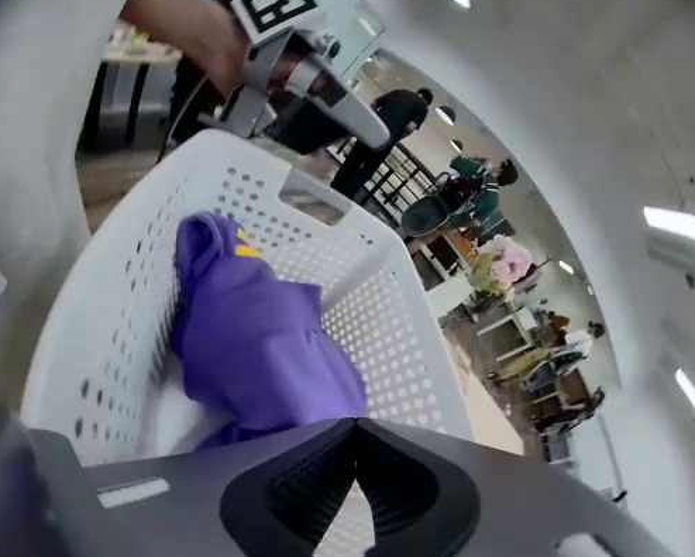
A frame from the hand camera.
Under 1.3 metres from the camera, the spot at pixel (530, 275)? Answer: nope
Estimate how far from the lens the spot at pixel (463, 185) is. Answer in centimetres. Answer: Estimated at 169 centimetres.
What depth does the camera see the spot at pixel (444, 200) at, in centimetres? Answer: About 184 centimetres from the camera.
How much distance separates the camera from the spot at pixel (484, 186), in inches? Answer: Somewhere near 63 inches.
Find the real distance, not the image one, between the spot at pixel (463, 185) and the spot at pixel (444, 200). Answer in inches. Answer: approx 9 inches
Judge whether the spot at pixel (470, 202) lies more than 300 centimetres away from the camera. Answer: nope
